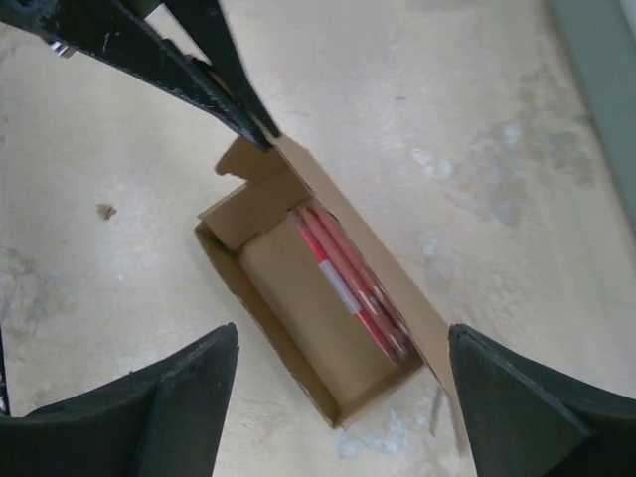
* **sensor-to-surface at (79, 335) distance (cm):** 36
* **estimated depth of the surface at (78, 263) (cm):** 37
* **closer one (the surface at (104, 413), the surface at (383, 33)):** surface at (104, 413)
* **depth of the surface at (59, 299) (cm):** 36
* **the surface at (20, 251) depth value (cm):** 37
